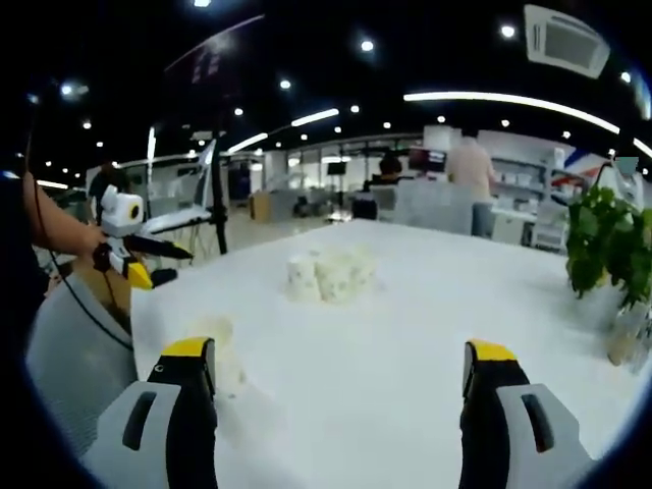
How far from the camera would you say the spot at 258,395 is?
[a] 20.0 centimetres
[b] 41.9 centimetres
[a] 20.0 centimetres
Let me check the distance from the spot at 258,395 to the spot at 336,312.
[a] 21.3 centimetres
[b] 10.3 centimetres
[a] 21.3 centimetres
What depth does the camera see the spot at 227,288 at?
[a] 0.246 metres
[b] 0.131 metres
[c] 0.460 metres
[c] 0.460 metres
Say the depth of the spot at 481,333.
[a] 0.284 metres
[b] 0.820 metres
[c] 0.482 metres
[a] 0.284 metres
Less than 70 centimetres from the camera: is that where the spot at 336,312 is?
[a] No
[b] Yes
[b] Yes
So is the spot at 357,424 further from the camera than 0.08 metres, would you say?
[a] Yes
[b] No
[a] Yes
